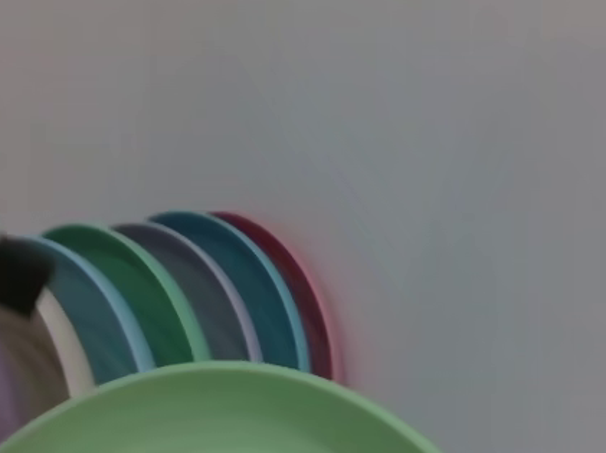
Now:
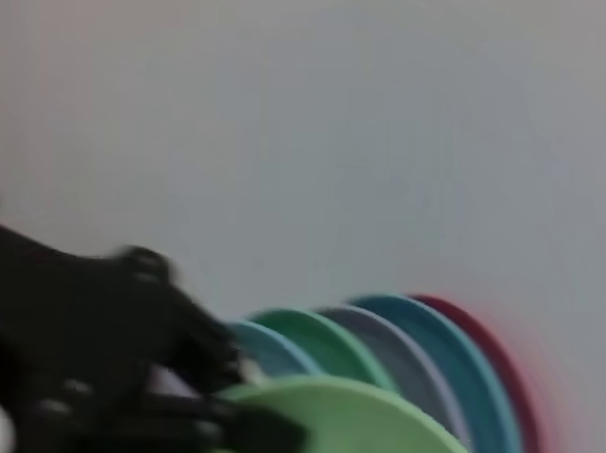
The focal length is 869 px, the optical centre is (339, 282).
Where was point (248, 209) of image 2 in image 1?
[42, 122]
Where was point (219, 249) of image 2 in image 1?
[14, 164]
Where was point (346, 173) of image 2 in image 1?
[139, 84]
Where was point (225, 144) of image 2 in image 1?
[14, 53]
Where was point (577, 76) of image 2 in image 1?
out of view
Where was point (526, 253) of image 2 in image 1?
[311, 163]
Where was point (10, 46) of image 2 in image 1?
out of view
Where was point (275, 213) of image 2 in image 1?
[70, 126]
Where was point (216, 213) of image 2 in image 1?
[9, 126]
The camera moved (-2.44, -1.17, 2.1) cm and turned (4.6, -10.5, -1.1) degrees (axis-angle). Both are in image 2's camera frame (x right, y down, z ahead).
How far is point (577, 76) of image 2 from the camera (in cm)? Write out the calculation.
Match in image 1: out of view, so can't triangulate
Estimated depth ≈ 41.2 cm
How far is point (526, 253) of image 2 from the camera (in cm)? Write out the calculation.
Match in image 1: (311, 163)
Lens distortion: small
Without the rotation = (311, 163) rotated by (-4.6, 10.5, 1.1) degrees = (473, 234)
Disparity in x = 473 - 526 = -53 px
Pixels from centre = 473 - 339 = 134 px
Depth = (focal length · move right - pixels from centre · move ahead) / disparity = (869 · (-2.44) - 134 · 2.1) / (-53) = (-2120.36 - 281.4) / (-53) = -2401.76 / (-53) = 45.3 cm
